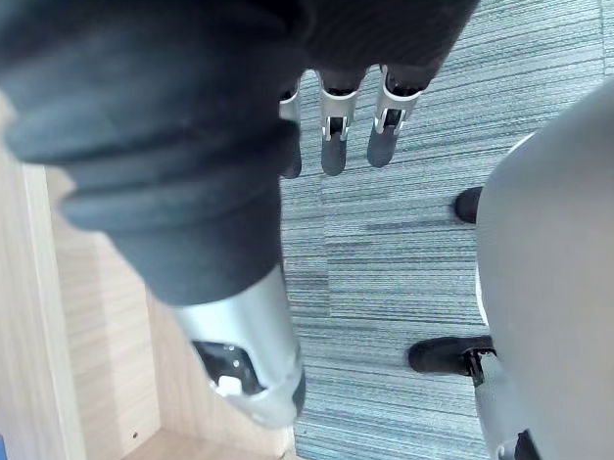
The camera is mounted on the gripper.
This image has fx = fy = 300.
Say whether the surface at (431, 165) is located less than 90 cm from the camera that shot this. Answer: yes
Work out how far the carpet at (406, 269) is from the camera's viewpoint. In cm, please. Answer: About 58.9 cm from the camera.
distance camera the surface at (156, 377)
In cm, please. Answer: 74.2 cm, roughly.
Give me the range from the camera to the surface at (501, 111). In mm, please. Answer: About 519 mm from the camera.
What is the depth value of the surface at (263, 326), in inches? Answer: It's roughly 2.2 in from the lens.
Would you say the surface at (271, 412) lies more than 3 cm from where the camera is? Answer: yes
